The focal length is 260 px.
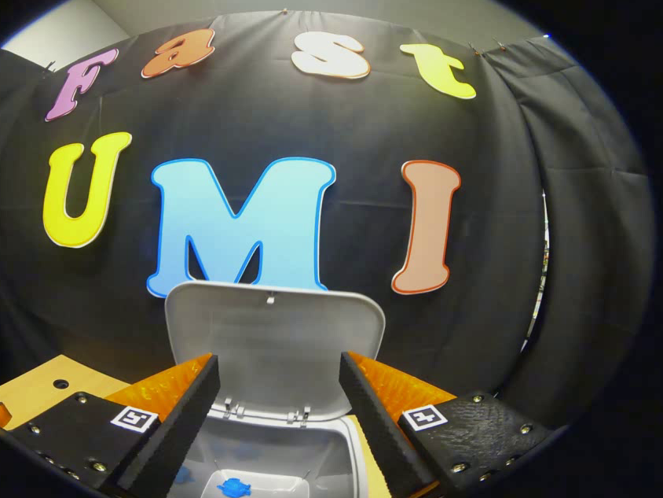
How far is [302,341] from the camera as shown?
0.194 m

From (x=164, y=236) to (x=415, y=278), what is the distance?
0.479 meters

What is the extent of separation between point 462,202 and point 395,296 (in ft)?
0.885

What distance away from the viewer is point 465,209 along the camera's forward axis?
1.609 ft

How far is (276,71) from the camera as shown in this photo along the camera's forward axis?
404mm

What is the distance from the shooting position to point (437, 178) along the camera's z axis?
0.464 meters

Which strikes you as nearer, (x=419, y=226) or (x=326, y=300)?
(x=326, y=300)

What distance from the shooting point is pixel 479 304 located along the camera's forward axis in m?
0.514

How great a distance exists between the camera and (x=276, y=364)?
199mm

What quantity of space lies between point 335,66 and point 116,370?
0.997 metres

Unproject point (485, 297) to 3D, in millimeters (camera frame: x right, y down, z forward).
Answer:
(379, 127, 509)

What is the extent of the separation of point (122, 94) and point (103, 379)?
860 millimetres

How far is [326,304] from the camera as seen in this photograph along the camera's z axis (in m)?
0.186

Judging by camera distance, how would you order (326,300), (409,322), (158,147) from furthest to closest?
(409,322) → (158,147) → (326,300)

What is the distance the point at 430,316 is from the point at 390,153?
385 mm

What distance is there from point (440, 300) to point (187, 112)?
2.254ft

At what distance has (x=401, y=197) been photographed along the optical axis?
0.452 m

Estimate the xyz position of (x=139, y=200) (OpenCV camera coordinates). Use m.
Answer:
(-0.354, -0.108, 0.361)

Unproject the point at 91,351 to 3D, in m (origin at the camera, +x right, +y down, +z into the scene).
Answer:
(-0.586, 0.307, 0.359)

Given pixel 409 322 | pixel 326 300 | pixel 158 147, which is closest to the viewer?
pixel 326 300

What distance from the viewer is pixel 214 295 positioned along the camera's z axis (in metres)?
0.175

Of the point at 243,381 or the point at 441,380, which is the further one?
the point at 441,380

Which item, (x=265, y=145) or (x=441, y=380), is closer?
(x=265, y=145)
